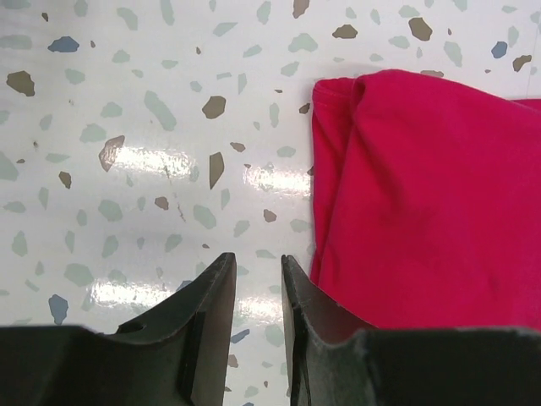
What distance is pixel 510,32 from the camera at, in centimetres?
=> Maybe 26.9 cm.
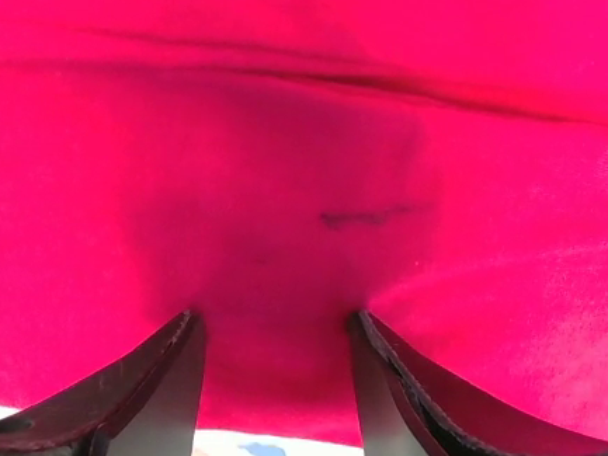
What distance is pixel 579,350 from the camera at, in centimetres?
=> Maybe 14.4 cm.
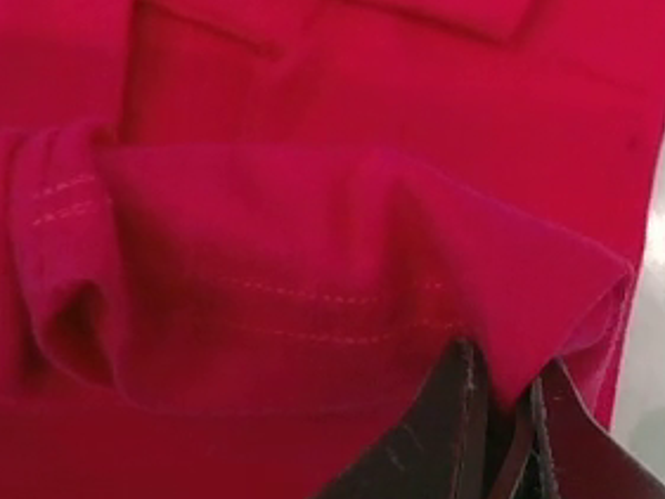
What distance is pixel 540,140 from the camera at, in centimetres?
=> Maybe 21.8 cm.
